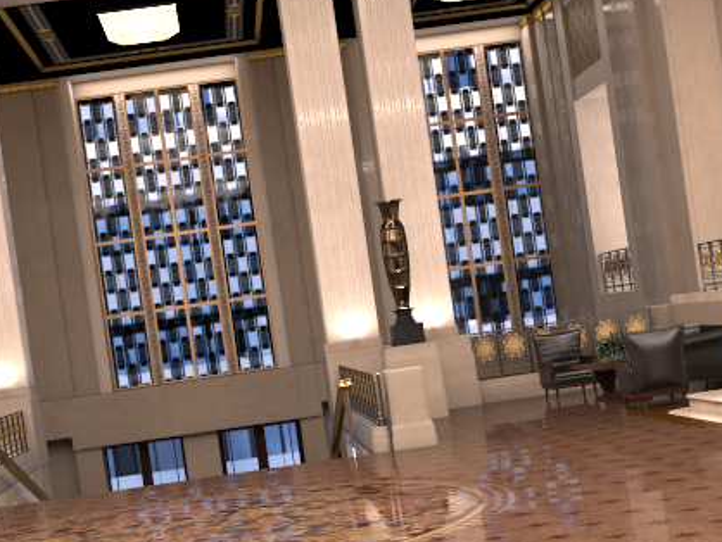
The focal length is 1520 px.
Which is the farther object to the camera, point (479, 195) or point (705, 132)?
point (479, 195)

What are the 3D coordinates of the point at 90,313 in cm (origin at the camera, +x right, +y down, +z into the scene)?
(-482, 76, 2692)

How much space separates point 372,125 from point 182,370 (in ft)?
27.4

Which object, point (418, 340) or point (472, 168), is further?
point (472, 168)

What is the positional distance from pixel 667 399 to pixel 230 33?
12.1m

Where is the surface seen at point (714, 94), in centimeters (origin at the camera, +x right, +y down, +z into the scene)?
(462, -231, 2032)

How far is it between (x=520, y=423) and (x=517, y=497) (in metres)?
6.10

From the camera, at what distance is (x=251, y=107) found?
2732 cm

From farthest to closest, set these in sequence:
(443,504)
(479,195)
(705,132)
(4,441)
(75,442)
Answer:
(479,195) → (75,442) → (705,132) → (4,441) → (443,504)

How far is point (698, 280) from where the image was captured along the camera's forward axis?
20209 millimetres

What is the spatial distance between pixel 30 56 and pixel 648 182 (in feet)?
34.5

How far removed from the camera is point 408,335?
19098 mm

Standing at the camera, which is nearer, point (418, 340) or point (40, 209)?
point (418, 340)

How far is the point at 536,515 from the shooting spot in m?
9.37

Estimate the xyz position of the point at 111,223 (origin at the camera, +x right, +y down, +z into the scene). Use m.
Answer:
(-4.55, -0.86, 27.60)

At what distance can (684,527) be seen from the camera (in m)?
8.18

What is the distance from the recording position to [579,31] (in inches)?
986

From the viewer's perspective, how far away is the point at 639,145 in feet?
70.8

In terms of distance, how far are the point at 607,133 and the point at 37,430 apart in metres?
11.1

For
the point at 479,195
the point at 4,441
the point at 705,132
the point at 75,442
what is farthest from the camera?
the point at 479,195

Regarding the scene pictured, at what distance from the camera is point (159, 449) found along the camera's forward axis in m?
27.0

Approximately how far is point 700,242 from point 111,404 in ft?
36.6

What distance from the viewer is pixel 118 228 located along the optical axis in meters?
27.6
